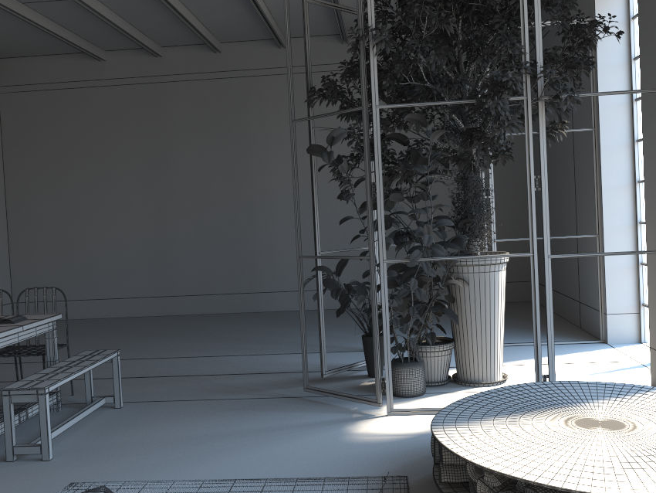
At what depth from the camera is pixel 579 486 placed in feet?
8.96

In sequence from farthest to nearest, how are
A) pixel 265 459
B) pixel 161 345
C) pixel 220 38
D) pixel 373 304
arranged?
pixel 220 38 > pixel 161 345 > pixel 373 304 > pixel 265 459

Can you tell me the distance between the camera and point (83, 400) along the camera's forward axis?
5944mm

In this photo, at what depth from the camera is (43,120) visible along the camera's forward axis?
1119 cm

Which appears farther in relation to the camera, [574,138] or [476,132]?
[574,138]

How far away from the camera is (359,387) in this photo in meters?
5.90

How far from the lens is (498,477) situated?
302cm

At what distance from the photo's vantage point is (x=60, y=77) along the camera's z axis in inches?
438

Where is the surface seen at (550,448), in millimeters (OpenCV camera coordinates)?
(1017, 922, 3130)

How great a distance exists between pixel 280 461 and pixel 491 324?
2.32 m

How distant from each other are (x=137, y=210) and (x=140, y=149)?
3.24ft

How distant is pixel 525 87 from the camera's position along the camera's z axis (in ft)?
15.9

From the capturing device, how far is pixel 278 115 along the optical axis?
35.6 ft

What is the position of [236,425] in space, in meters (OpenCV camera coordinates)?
(-0.66, 1.30, 4.99)

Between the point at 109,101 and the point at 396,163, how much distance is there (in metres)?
6.77

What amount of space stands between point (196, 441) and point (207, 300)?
21.4 ft

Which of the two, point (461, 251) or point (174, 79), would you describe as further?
point (174, 79)

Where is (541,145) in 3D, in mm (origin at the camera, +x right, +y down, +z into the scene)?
(1518, -716, 4847)

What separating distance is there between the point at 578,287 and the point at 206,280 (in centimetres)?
576

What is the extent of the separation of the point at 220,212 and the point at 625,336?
638 cm

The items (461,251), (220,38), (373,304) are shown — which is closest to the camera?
(373,304)

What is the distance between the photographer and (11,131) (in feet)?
36.9

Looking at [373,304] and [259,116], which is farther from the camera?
[259,116]
